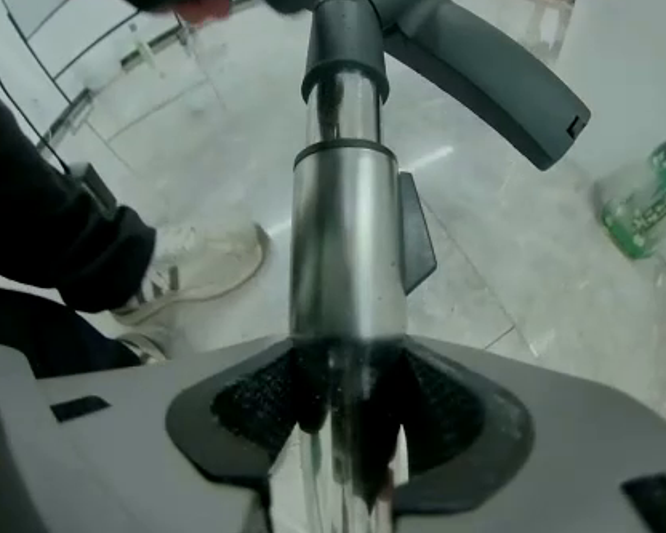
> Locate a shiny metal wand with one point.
(x=345, y=221)
